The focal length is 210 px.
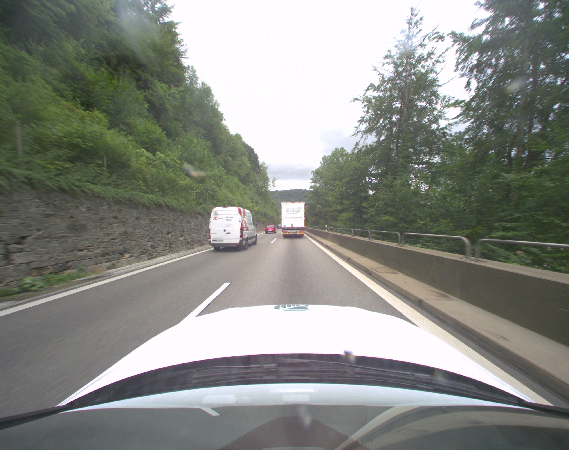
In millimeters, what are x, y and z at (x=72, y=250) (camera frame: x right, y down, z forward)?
(-6290, 758, 6200)

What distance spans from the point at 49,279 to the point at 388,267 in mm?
9233

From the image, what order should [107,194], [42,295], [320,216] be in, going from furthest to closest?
1. [320,216]
2. [107,194]
3. [42,295]

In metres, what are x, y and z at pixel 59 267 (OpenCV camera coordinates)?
(-6.18, 1.15, 5.74)

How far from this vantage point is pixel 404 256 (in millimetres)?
5755

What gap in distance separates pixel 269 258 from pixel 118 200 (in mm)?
6461

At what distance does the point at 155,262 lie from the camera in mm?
8767

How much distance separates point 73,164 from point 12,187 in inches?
96.5

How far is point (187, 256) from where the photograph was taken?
34.1 feet

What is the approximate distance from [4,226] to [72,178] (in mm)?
2449

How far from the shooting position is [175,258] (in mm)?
9563

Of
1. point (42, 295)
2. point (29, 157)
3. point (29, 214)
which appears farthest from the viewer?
point (29, 157)

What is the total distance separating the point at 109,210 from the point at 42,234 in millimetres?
2472

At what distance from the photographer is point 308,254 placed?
10613 mm

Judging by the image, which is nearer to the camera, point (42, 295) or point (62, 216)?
point (42, 295)

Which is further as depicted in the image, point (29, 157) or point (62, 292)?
point (29, 157)

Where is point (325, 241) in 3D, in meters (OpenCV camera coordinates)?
(2.96, 1.39, 17.04)

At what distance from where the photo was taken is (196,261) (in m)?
8.98

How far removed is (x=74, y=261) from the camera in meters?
6.15

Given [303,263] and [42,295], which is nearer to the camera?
[42,295]

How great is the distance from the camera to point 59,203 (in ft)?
20.4

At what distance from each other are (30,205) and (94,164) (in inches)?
112

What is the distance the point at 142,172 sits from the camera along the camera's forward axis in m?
10.6
